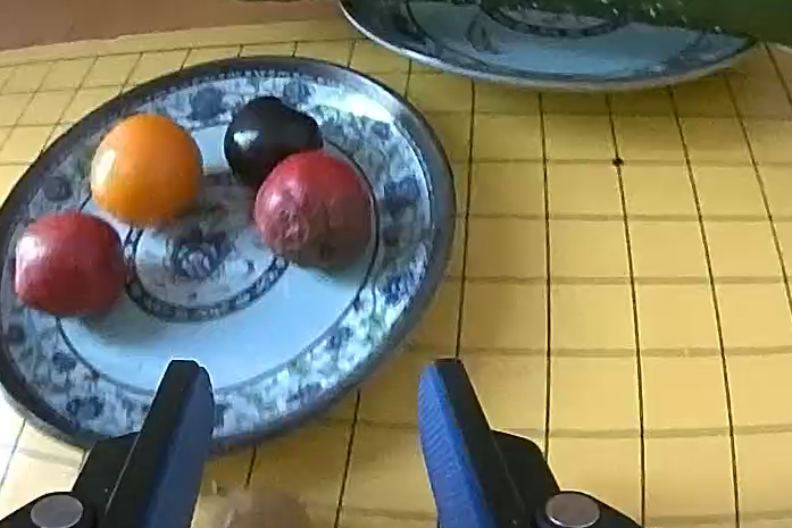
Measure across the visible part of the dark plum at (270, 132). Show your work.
True span ≈ 2.7 cm
Edges: (227, 162), (302, 112)
Span in the image = √((302 − 227)² + (162 − 112)²) = 90 px
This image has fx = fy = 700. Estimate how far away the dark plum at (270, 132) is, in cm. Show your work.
Distance = focal length × true span ÷ span in the image = 700 × 2.7 ÷ 90 = 21.0 cm
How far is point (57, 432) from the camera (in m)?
0.163
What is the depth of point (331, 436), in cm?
16.7
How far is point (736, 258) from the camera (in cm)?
17.5
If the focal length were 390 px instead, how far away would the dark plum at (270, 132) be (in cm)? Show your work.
Distance = focal length × true span ÷ span in the image = 390 × 2.7 ÷ 90 = 11.7 cm
